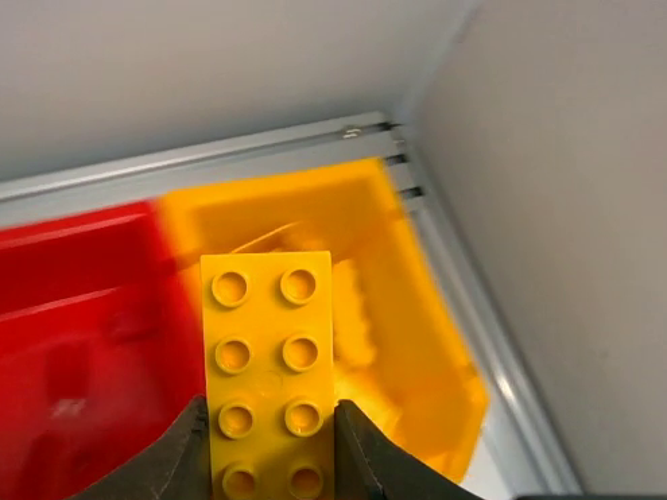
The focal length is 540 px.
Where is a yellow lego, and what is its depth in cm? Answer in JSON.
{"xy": [267, 302], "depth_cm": 12.5}
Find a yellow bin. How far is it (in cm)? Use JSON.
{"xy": [404, 367], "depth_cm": 30.7}
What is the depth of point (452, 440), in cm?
28.4
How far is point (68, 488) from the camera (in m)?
0.263
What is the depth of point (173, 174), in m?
0.368
